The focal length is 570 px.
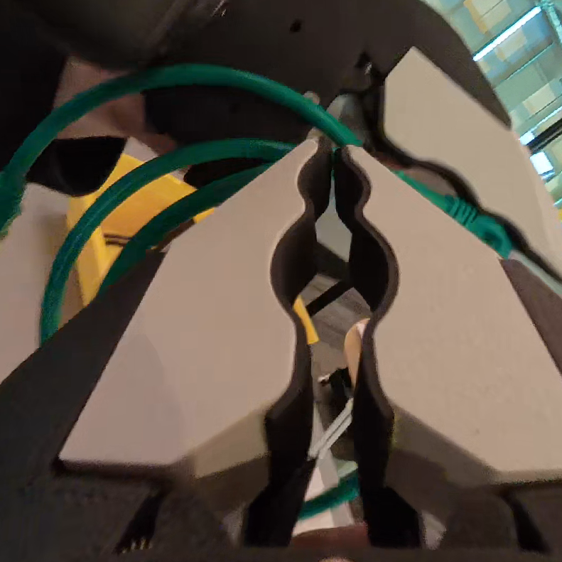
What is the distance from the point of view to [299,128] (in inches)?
6.65

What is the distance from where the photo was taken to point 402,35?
0.16 metres

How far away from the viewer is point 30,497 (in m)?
0.07

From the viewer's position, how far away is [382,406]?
0.240 feet

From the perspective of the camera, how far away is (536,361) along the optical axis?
0.08m

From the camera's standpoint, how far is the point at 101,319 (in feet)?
0.28

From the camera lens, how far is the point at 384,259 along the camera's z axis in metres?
0.10

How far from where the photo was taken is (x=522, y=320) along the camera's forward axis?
0.267 ft
